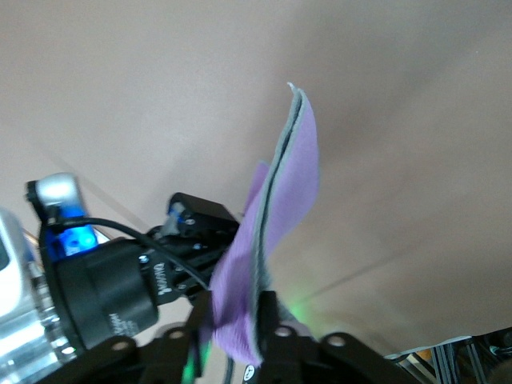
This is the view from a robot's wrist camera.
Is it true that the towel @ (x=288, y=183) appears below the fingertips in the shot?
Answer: No.
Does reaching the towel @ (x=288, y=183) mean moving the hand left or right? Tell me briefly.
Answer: right
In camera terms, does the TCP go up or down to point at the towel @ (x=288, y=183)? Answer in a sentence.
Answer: Nudge it up.
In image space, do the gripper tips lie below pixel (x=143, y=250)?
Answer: Yes.
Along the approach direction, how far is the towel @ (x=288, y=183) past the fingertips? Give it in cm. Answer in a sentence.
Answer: That'd be 1 cm.
